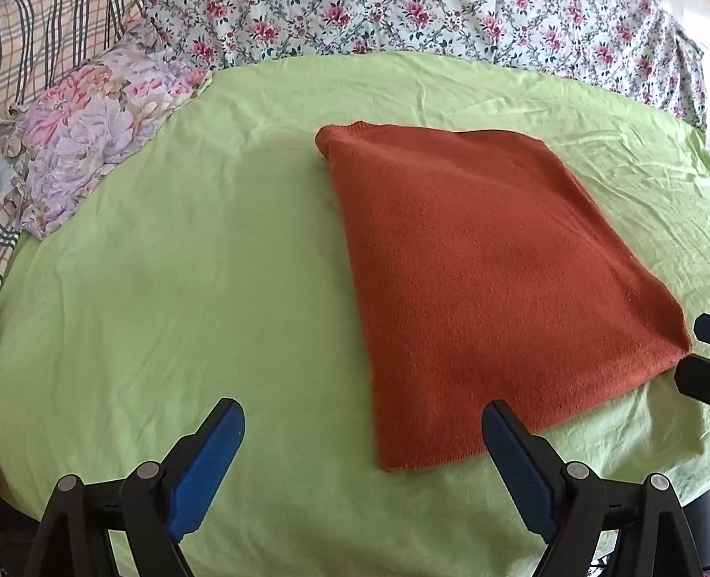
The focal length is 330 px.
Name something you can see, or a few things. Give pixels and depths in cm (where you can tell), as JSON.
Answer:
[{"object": "floral pillow", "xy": [84, 142]}, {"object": "rose-patterned bedcover", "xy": [422, 5]}, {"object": "green sheet", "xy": [157, 301], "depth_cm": 23.7}, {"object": "rust-red garment", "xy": [490, 285], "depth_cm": 18.0}]

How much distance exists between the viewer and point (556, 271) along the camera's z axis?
0.187 m

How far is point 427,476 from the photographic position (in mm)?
146

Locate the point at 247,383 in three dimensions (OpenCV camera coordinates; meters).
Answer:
(-0.067, 0.058, 0.187)

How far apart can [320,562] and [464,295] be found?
16.8 cm

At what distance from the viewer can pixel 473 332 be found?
0.541 ft

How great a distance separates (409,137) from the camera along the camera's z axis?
30.8 centimetres

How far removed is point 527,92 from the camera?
429 mm

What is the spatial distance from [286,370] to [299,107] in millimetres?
392

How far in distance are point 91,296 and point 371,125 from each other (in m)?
0.350

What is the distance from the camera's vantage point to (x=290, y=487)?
5.77 inches

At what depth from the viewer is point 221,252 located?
26.5 centimetres

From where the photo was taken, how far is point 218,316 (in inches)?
8.76

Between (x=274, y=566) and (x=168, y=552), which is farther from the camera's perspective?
(x=274, y=566)

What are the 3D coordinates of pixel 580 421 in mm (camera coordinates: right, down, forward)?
(140, 80, 154)

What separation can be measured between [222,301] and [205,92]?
0.480 metres

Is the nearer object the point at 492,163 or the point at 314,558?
the point at 314,558

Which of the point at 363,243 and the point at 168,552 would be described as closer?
the point at 168,552
